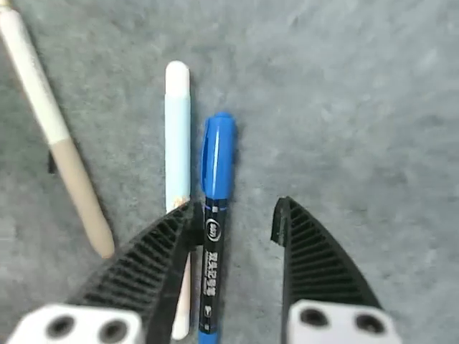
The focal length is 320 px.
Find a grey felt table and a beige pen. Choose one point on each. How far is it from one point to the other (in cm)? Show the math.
Grey felt table: at (373, 86), depth ≈ 15.2 cm
Beige pen: at (57, 150), depth ≈ 15.9 cm
Offset in the image plane ≈ 15.3 cm
Depth offset = 15.9 - 15.2 = 0.7 cm
Total distance = sqrt(offset in the image plane^2 + depth offset^2) = sqrt(15.3^2 + 0.7^2) = 15.3 cm
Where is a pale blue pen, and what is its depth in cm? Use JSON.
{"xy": [178, 128], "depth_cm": 15.3}
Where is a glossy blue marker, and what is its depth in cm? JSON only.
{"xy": [215, 161], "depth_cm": 15.3}
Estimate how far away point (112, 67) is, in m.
0.161
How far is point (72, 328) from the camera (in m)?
0.073
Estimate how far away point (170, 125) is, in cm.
15.4
